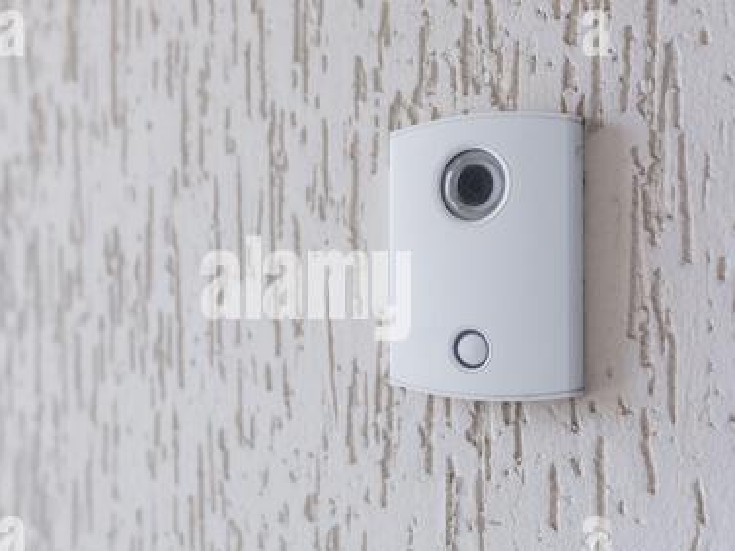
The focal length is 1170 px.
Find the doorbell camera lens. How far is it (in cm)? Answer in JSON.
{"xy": [472, 185], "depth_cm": 50.5}
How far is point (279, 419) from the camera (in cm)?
58.5
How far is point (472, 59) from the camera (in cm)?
52.5
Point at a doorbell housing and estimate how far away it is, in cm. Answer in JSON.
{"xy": [490, 256], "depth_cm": 49.5}
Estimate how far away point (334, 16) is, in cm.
56.1
